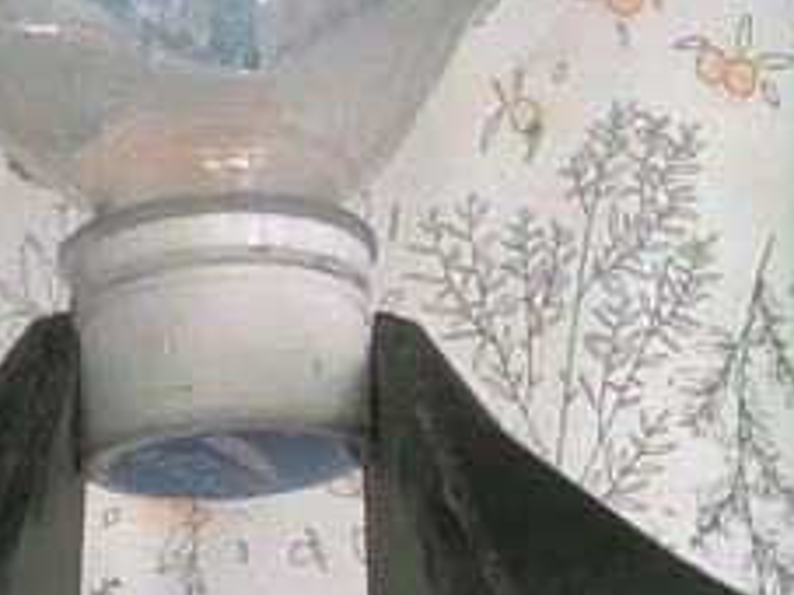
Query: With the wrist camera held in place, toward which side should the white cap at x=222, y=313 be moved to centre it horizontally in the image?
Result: Right
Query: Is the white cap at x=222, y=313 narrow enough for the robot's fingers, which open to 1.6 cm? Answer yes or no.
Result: No
